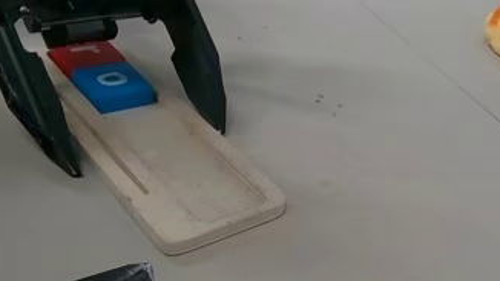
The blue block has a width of 3 cm.
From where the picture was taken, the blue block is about 30 cm away.
